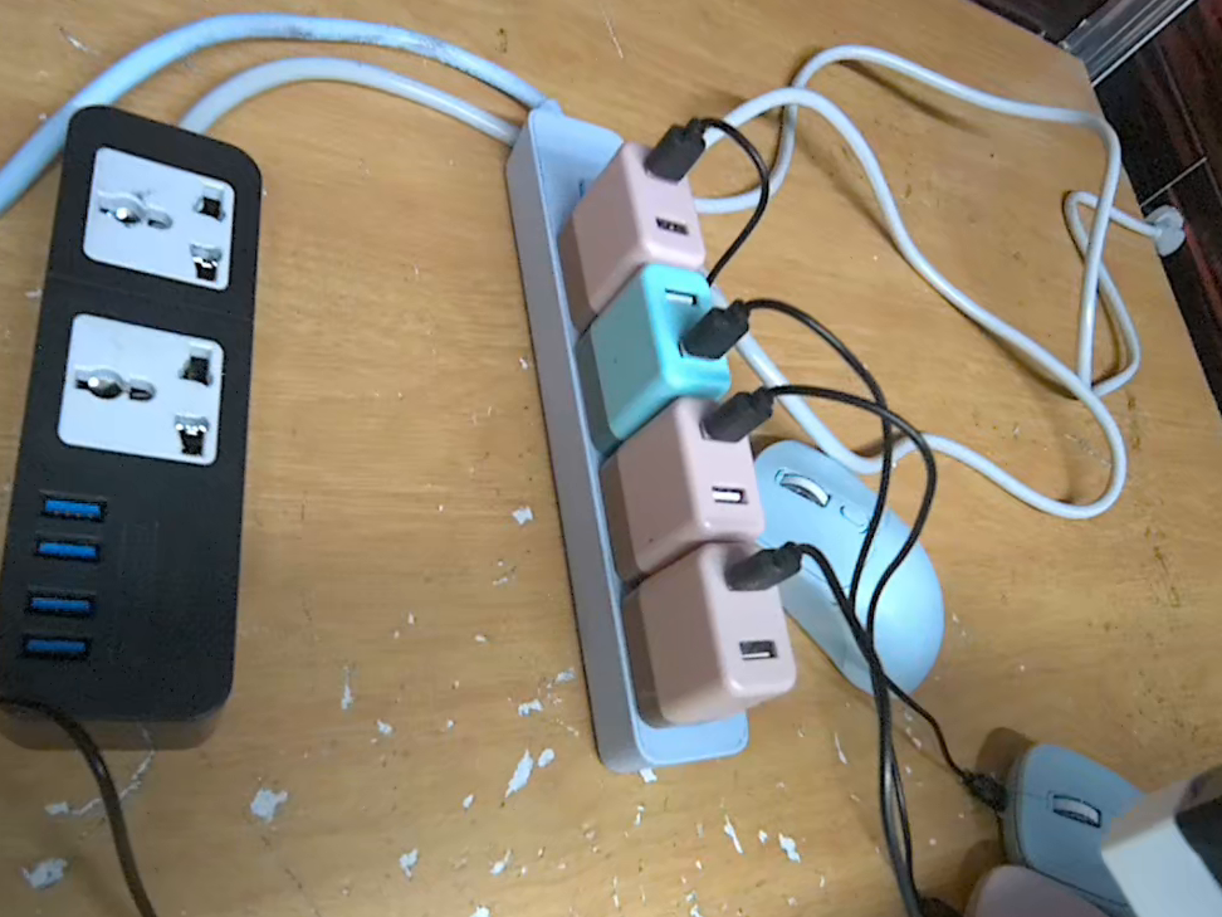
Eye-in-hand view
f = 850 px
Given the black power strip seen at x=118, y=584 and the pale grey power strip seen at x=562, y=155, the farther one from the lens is the pale grey power strip.
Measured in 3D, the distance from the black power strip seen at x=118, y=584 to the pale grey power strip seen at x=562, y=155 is 21.1 cm.
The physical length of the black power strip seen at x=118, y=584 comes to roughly 15.5 cm.
